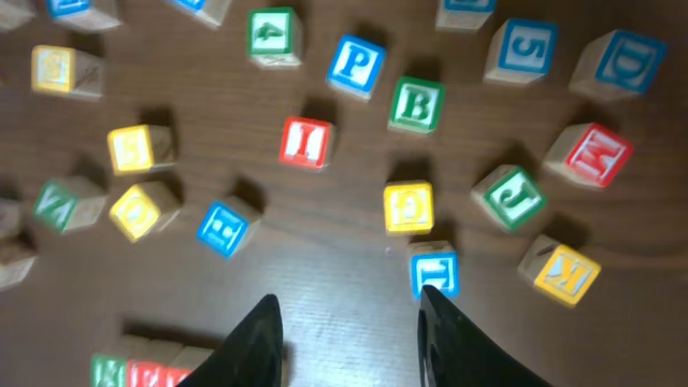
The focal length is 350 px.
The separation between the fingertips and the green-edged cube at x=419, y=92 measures 167mm.
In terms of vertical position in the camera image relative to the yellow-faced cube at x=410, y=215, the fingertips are further down.
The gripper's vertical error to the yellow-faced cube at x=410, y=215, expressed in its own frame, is 39mm down.
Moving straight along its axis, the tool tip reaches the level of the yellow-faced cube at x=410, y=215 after 131mm.
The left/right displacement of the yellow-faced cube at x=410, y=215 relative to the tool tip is 45mm to the right.
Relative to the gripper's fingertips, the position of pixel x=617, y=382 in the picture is lower.
